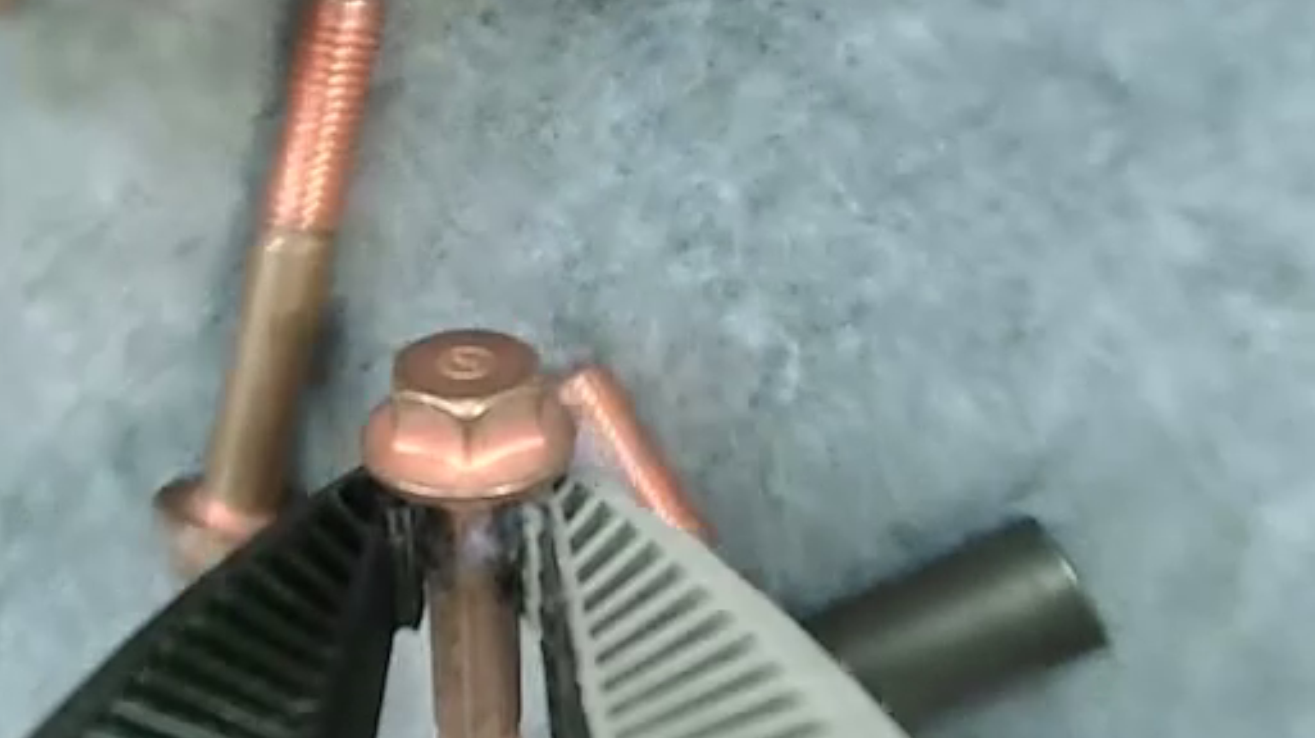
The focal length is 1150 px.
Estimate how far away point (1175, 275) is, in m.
0.133
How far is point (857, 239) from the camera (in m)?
0.135
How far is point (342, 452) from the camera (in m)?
0.149
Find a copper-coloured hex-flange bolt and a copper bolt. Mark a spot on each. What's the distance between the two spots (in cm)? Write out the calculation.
Copper-coloured hex-flange bolt: pixel (470, 431), depth ≈ 11.2 cm
Copper bolt: pixel (595, 393), depth ≈ 13.9 cm
Difference in the image plane ≈ 1.4 cm
Depth difference = 13.9 - 11.2 = 2.7 cm
Straight-line distance = √(difference in the image plane² + depth difference²) = √(1.4² + 2.7²) = 3.0 cm
